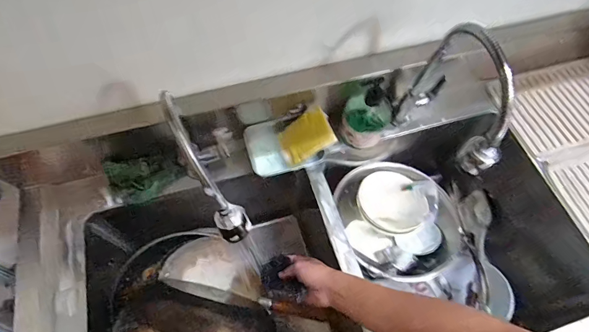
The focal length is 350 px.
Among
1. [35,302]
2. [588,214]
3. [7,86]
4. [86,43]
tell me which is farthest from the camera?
[588,214]

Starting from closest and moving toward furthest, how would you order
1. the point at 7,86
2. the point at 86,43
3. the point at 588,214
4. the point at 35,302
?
the point at 35,302
the point at 7,86
the point at 86,43
the point at 588,214

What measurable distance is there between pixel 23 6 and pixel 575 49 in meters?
1.300

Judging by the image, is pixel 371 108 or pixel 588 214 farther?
pixel 588 214

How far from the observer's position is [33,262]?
1.839 ft

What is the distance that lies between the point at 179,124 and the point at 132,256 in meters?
0.401

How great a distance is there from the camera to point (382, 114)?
0.635 meters

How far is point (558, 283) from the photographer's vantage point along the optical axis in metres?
0.726

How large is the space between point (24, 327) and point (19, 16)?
0.591 meters

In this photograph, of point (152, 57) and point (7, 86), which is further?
point (152, 57)

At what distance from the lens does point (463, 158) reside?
53.4cm

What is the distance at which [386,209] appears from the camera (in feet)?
2.600

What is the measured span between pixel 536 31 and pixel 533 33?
0.011 metres

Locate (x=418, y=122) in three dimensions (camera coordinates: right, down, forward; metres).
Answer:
(0.256, -0.089, 0.721)

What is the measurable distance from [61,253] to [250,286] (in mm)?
336

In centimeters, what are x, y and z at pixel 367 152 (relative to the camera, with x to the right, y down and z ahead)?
(18.1, -3.5, 86.9)

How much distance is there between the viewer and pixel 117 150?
62.0 centimetres

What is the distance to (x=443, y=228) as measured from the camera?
762 millimetres

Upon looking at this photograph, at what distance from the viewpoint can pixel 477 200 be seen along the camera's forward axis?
84.0 centimetres

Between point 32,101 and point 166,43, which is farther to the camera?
point 166,43

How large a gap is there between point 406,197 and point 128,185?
0.561 m

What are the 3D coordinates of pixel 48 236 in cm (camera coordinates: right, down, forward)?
(-40.8, 11.6, 58.0)

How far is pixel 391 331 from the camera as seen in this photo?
0.427 m
